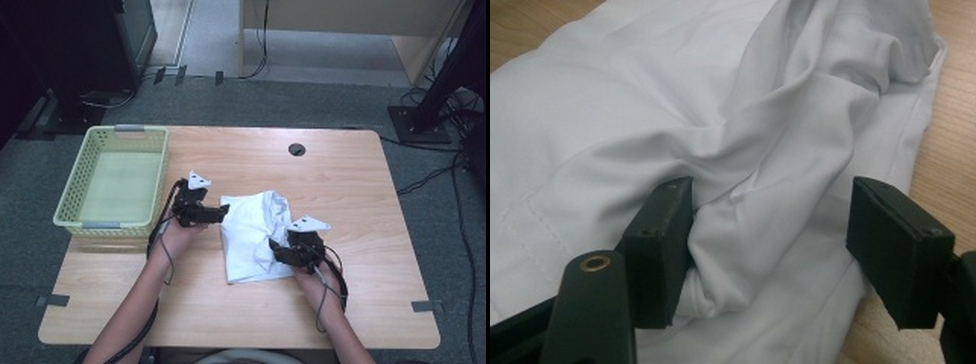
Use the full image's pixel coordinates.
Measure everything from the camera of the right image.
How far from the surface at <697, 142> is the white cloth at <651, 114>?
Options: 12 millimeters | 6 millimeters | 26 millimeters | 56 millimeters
26 millimeters
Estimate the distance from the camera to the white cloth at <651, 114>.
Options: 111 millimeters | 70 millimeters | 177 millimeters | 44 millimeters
111 millimeters
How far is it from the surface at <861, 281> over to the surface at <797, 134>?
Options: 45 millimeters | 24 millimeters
45 millimeters
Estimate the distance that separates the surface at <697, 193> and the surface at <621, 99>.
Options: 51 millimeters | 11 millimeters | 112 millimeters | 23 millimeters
51 millimeters
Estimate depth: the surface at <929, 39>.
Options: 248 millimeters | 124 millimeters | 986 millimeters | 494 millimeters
124 millimeters
